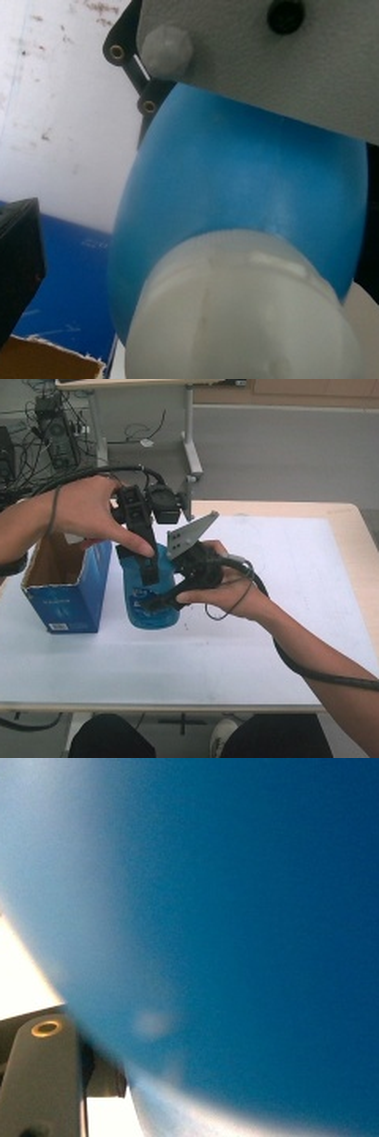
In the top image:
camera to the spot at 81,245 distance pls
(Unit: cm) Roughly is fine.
I'd estimate 30 cm.

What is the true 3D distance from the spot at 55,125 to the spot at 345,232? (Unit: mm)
It's about 296 mm.

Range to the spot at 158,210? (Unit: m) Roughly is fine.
Its depth is about 0.07 m.

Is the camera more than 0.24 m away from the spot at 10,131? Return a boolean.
True

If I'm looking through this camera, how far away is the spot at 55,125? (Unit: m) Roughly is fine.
0.32 m.

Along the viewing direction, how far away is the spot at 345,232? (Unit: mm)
Approximately 77 mm.

